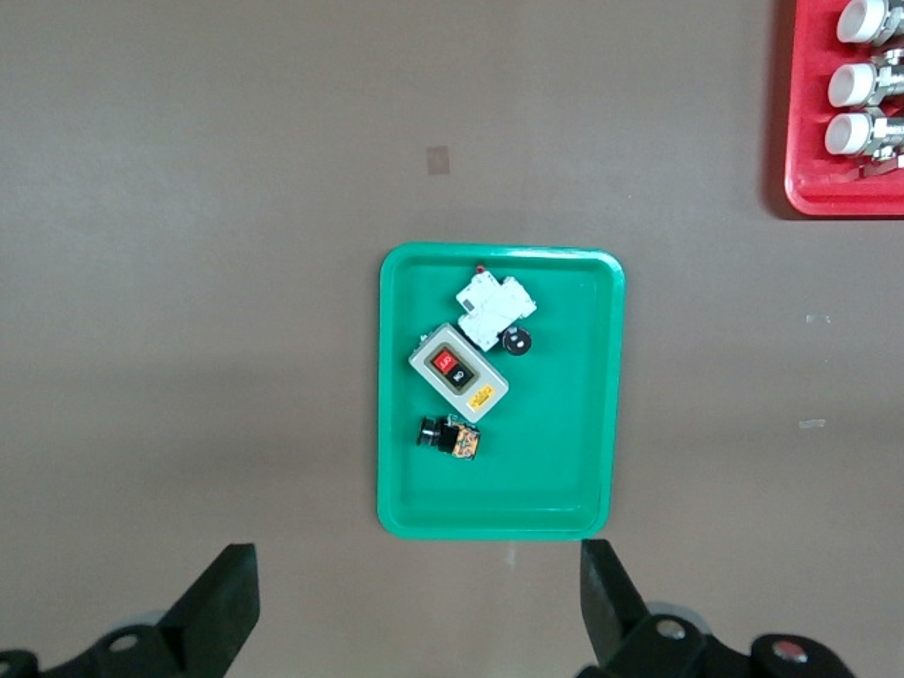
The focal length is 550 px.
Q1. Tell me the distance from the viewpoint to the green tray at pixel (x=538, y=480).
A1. 64.2 cm

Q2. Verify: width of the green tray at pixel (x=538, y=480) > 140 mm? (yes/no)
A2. Yes

